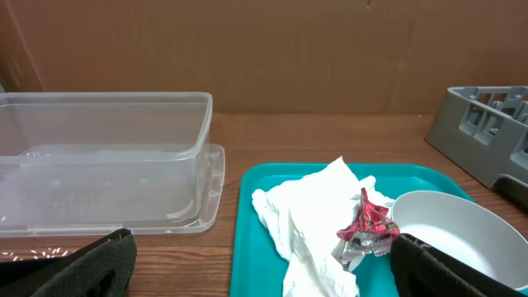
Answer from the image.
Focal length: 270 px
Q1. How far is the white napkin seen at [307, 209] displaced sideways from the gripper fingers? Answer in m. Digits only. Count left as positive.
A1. -0.049

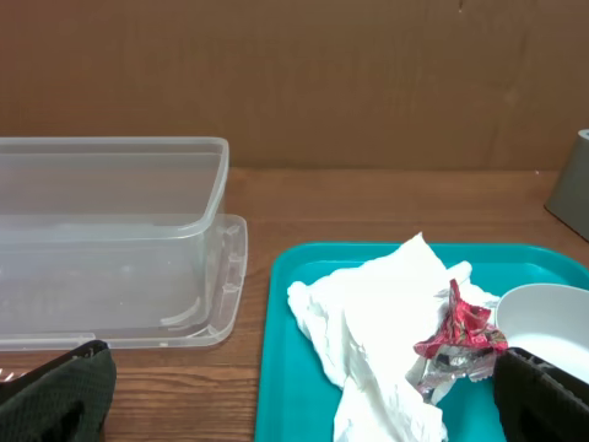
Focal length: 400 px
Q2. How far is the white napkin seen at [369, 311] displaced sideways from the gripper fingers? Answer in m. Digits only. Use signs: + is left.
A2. -0.049

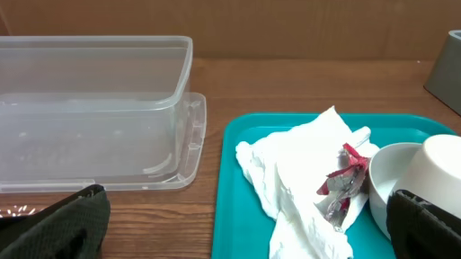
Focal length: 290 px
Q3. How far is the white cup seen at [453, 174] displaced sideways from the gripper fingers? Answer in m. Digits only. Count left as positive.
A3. -0.151

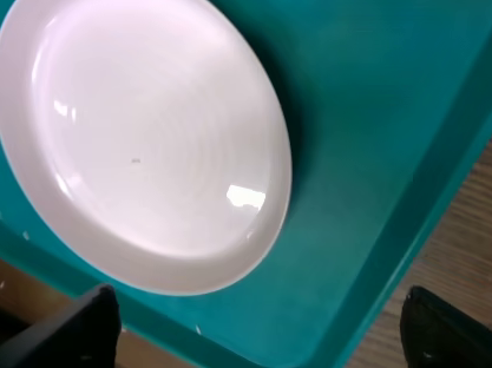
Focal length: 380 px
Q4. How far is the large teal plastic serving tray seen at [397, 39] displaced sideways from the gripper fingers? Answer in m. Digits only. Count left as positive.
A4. -0.058

